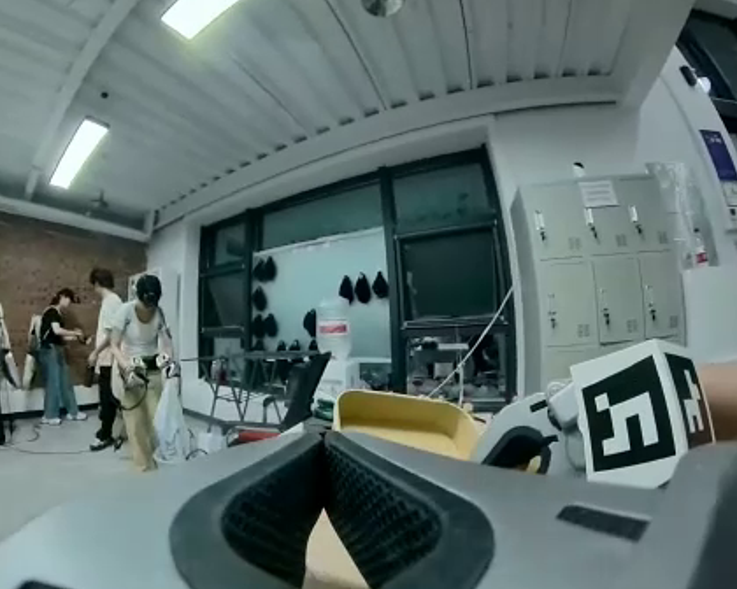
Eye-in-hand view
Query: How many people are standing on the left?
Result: There are three people standing on the left.
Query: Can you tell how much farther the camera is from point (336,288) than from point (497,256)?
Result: ~0.43 meters
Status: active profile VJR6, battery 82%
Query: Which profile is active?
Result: The active profile is VJR6.
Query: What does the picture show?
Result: A wide-angle view over a gripper's dark jaws shows a room with a yellow tray, a white block with black markings, grey lockers, large windows and several people standing on the left.
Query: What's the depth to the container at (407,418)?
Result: ~0.29 meters
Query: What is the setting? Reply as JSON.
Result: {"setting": "indoor workshop or lab room"}
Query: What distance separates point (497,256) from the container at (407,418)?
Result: ~2.68 meters
